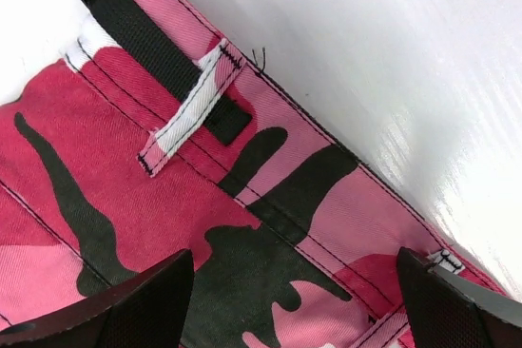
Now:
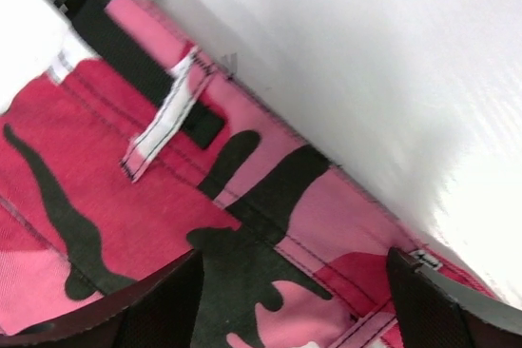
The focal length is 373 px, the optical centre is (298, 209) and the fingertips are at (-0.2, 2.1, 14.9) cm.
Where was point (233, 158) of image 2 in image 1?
[257, 155]
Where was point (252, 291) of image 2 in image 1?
[269, 290]
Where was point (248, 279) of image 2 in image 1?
[266, 278]
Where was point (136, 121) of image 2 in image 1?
[157, 114]
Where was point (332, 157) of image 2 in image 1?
[358, 155]
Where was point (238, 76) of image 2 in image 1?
[266, 71]
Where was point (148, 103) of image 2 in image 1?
[171, 95]
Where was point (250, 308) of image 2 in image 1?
[266, 307]
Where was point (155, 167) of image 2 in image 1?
[174, 163]
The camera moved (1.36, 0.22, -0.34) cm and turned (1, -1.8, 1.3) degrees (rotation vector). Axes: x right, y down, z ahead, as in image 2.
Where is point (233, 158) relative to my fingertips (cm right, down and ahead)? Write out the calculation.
Same point in image 1: (257, 155)
Lens distortion: small
Corrected for the turn = (257, 155) rotated by (-1, 1.8, -1.3) degrees = (268, 163)
Parallax in x = 268 − 233 = 35 px
Pixels from centre = 268 − 298 = -30 px
Depth = (focal length × move right − pixels from centre × move ahead) ÷ parallax = (373 × 1.36 − (-30) × (-0.34)) ÷ 35 = (507.28 − 10.2) ÷ 35 = 497.08 ÷ 35 = 14.2 cm
Right of the camera = (x − centre x) × depth ÷ focal length = (233 − 298) × 14.2 ÷ 373 = -2.5 cm
Down from the camera = (y − centre y) × depth ÷ focal length = (158 − 209) × 14.2 ÷ 373 = -1.9 cm
From the fingertips = (right, down, depth) − fingertips = (-2.5, -1.9, 14.2) − (-0.2, 2.1, 14.9) = (-2.3, -4.0, -0.7) cm
Would the fingertips close on that exact spot? no
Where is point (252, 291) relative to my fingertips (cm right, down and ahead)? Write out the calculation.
Same point in image 1: (269, 290)
Lens distortion: small
Corrected for the turn = (269, 290) rotated by (-1, 1.8, -1.3) degrees = (283, 297)
Parallax in x = 283 − 252 = 31 px
Pixels from centre = 283 − 298 = -15 px
Depth = (focal length × move right − pixels from centre × move ahead) ÷ parallax = (373 × 1.36 − (-15) × (-0.34)) ÷ 31 = (507.28 − 5.1) ÷ 31 = 502.18 ÷ 31 = 16.2 cm
Right of the camera = (x − centre x) × depth ÷ focal length = (252 − 298) × 16.2 ÷ 373 = -2.0 cm
Down from the camera = (y − centre y) × depth ÷ focal length = (291 − 209) × 16.2 ÷ 373 = 3.6 cm
From the fingertips = (right, down, depth) − fingertips = (-2.0, 3.6, 16.2) − (-0.2, 2.1, 14.9) = (-1.8, 1.5, 1.3) cm
Would the fingertips close on that exact spot? no
